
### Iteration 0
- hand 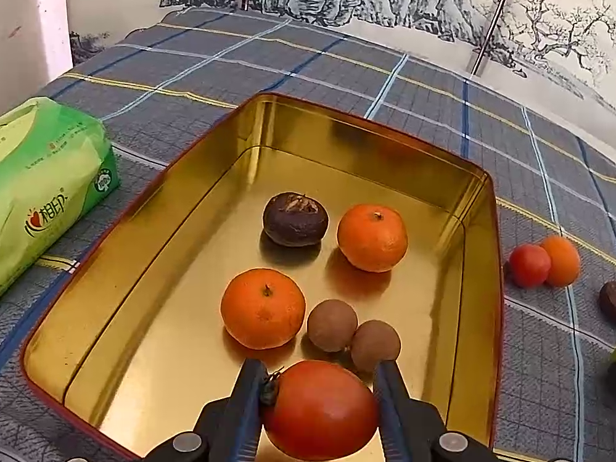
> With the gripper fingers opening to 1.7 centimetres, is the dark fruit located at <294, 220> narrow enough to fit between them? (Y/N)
N

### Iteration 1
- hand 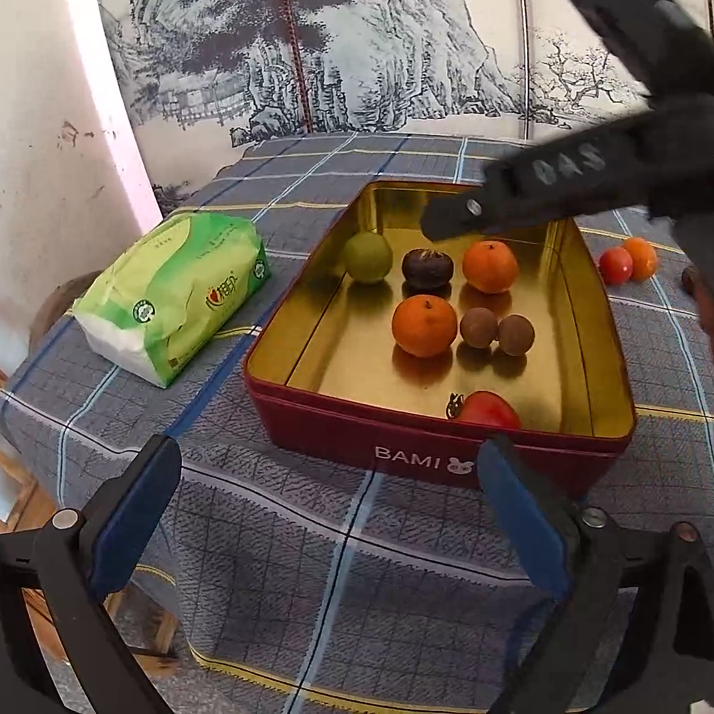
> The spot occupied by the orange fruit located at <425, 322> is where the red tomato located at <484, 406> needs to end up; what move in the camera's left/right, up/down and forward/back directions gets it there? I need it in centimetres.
left by 1.5 centimetres, up by 3.8 centimetres and forward by 4.9 centimetres
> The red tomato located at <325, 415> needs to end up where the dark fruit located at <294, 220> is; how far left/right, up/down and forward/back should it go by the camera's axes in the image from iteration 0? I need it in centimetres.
left by 1.6 centimetres, up by 6.9 centimetres and forward by 11.1 centimetres
